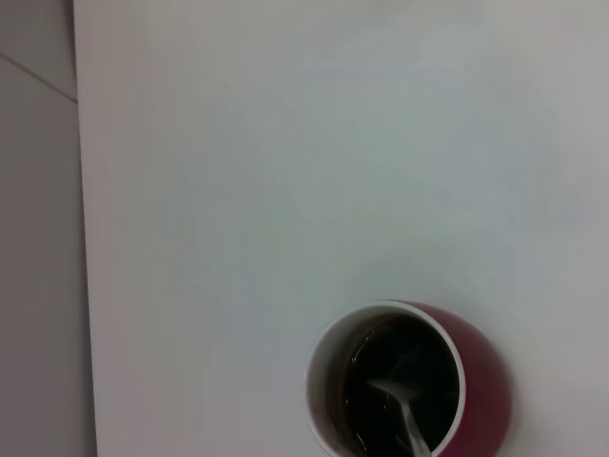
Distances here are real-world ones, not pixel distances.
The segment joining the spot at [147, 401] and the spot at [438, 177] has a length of 27 cm.
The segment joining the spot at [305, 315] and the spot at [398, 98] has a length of 17 cm.
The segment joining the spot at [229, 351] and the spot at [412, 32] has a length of 27 cm.
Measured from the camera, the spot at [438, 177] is 38 cm away.
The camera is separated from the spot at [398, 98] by 41 cm.
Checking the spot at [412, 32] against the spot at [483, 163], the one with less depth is the spot at [483, 163].
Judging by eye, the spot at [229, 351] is 42 cm from the camera.
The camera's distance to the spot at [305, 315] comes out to 39 cm.
